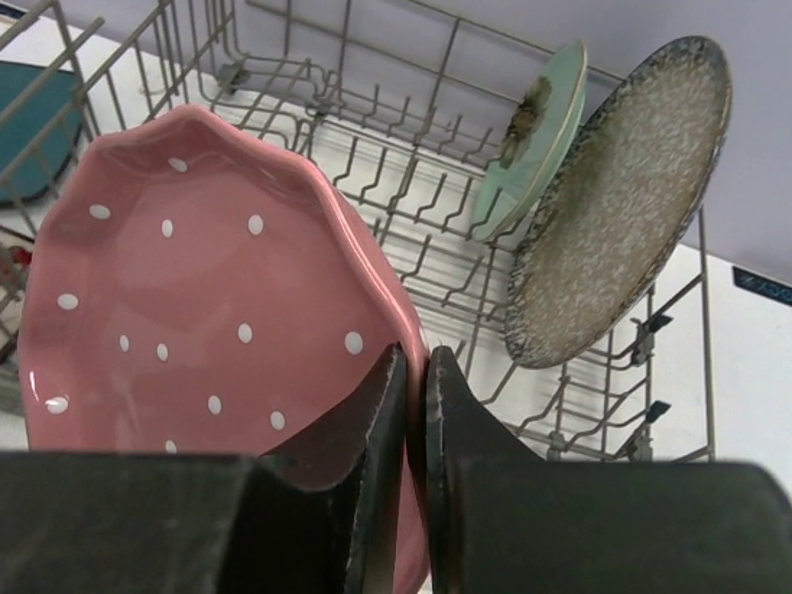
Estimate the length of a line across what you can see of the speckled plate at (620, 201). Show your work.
Physical size ≈ 25.8 cm
Edge pixels: (529, 366), (709, 41)
Size in the image = √((709 − 529)² + (366 − 41)²) = 372 px
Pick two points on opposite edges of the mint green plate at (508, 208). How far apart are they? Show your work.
Physical size ≈ 17.3 cm
Edge pixels: (480, 240), (586, 57)
Size in the image = √((586 − 480)² + (240 − 57)²) = 211 px
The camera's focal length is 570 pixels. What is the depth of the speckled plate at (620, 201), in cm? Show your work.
Depth = focal length × physical size ÷ size in the image = 570 × 25.8 ÷ 372 = 39.5 cm
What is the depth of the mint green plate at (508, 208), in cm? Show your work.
Depth = focal length × physical size ÷ size in the image = 570 × 17.3 ÷ 211 = 46.7 cm
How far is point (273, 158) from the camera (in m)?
0.164
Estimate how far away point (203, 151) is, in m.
0.181
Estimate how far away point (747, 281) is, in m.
0.700
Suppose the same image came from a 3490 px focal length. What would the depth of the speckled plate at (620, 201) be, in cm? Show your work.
Depth = focal length × physical size ÷ size in the image = 3490 × 25.8 ÷ 372 = 242.0 cm
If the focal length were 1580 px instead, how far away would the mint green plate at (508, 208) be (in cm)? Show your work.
Depth = focal length × physical size ÷ size in the image = 1580 × 17.3 ÷ 211 = 129.5 cm
